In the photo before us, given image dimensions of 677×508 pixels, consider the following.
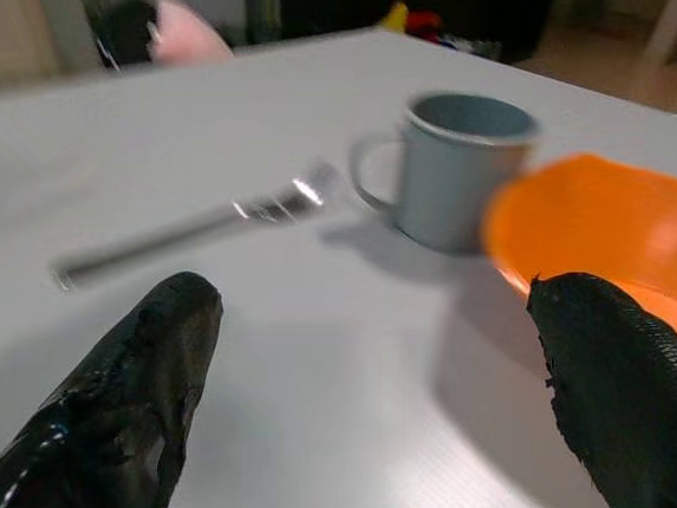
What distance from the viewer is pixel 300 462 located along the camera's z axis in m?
0.20

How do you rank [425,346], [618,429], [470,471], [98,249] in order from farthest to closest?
[98,249], [425,346], [470,471], [618,429]

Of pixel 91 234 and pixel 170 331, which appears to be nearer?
pixel 170 331

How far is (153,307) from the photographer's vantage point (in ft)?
0.26

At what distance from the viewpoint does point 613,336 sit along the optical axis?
74mm

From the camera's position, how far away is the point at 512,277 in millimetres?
213

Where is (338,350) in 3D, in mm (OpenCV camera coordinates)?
(0, 49, 247)

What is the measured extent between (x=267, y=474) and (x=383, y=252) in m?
0.15

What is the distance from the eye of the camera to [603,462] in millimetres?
77

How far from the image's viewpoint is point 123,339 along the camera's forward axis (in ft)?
0.23

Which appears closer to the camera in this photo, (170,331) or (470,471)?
(170,331)

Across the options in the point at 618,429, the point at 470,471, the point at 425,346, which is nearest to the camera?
the point at 618,429

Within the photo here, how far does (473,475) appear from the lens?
0.20 m

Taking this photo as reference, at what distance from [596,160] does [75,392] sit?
0.32 meters

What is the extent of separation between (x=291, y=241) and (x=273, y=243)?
1.2 cm

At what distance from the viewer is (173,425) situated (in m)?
0.08

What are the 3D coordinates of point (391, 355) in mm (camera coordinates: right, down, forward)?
(27, 51, 247)

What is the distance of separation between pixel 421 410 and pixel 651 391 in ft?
0.55

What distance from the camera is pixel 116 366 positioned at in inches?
2.60

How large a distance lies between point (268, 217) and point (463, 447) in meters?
0.19

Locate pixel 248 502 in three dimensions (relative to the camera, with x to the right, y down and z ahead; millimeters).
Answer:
(-34, 95, 186)

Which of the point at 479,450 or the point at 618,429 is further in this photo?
the point at 479,450

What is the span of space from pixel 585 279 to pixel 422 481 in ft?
0.47
